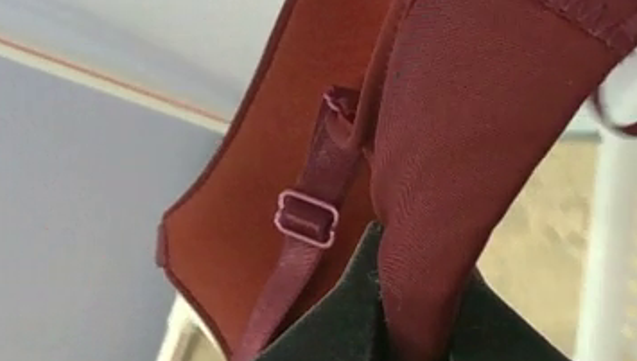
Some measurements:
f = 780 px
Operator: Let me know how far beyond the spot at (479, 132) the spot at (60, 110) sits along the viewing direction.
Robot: 83.6 cm
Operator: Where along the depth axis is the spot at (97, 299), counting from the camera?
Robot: 95.4 cm
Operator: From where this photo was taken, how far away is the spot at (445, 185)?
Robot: 9.6 cm
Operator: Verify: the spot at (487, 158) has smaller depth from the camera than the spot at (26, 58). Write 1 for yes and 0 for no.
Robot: 1
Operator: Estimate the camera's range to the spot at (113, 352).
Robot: 96.5 cm
